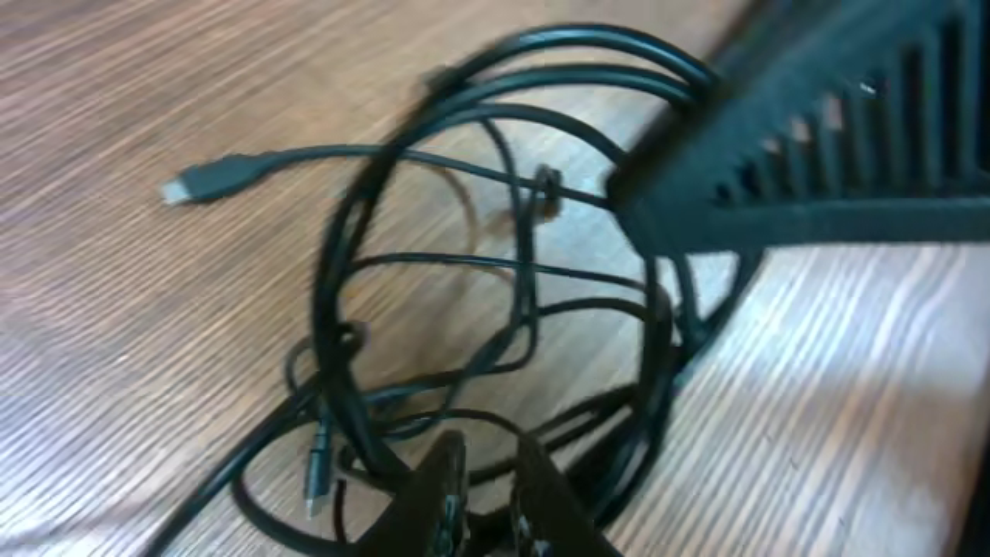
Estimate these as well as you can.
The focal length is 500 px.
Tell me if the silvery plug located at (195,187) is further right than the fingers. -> No
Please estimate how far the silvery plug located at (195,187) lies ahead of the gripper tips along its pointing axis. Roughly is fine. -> 10 centimetres
